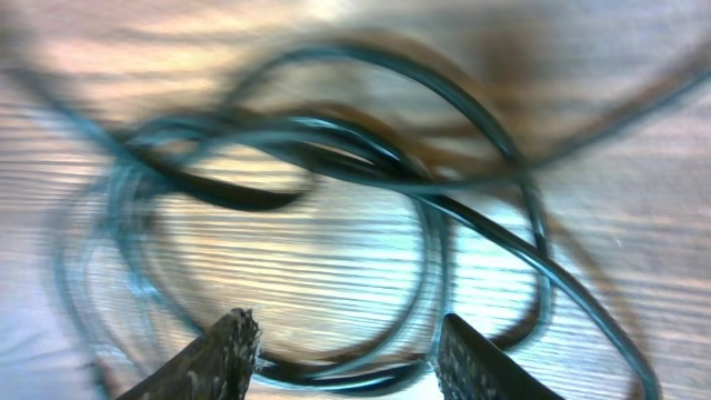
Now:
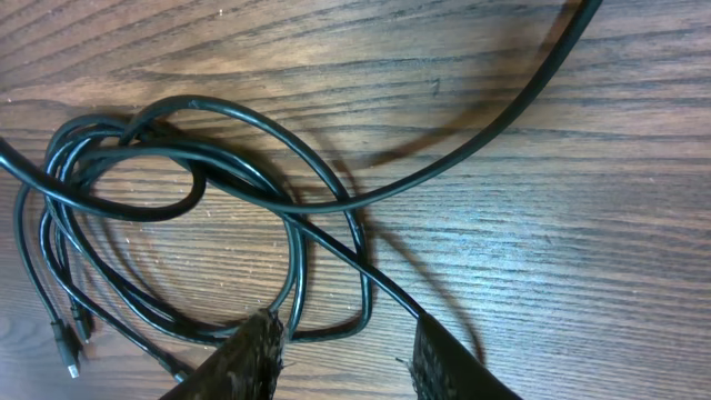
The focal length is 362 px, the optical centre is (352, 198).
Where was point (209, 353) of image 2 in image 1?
hidden
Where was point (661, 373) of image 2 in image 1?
out of view
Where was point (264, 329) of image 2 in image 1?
on the gripper
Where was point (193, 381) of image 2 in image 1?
on the gripper
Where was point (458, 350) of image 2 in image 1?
on the gripper
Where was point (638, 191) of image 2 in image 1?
out of view
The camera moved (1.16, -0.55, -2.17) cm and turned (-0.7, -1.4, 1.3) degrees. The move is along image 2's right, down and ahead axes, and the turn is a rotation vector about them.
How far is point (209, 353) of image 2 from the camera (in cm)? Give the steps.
Same point in image 1: hidden, so can't triangulate
Depth ≈ 22.2 cm
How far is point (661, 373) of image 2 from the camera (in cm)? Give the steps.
Same point in image 1: out of view, so can't triangulate
Depth ≈ 13.5 cm
